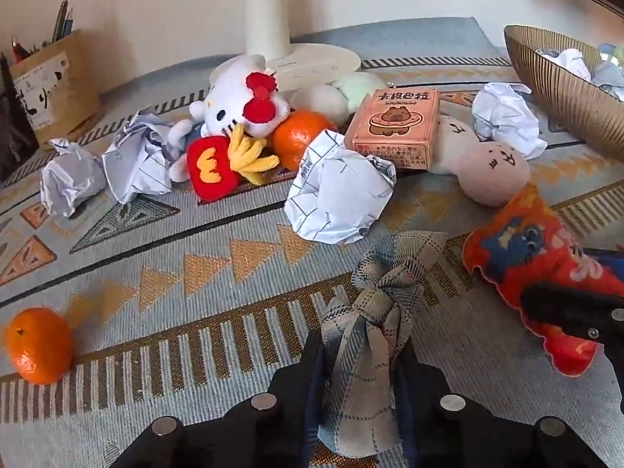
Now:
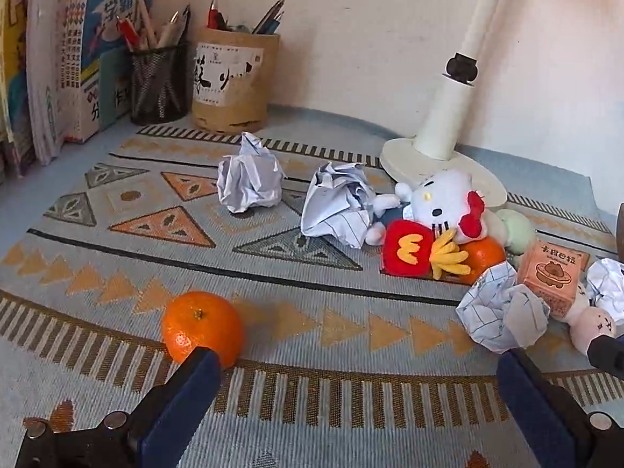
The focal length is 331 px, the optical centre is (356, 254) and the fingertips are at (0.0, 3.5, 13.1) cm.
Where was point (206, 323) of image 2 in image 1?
[25, 339]
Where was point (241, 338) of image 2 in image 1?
[72, 335]
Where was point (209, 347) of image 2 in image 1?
[33, 359]
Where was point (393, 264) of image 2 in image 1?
[205, 191]
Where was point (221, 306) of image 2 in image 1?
[35, 317]
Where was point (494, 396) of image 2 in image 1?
[347, 300]
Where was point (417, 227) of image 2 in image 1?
[210, 140]
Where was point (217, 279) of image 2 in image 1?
[59, 288]
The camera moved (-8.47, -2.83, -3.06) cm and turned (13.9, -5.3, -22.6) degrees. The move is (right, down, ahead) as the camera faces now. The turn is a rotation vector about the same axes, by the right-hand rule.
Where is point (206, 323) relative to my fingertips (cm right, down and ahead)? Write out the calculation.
Same point in image 1: (25, 339)
Lens distortion: too large to triangulate
Estimated depth ≈ 12.8 cm
Right of the camera ≈ -6.3 cm
Down from the camera ≈ 2.9 cm
Offset = (right, down, depth) − fingertips = (-6.3, 2.9, 12.8) − (0.0, 3.5, 13.1) = (-6.3, -0.6, -0.3) cm
Between the fingers? no
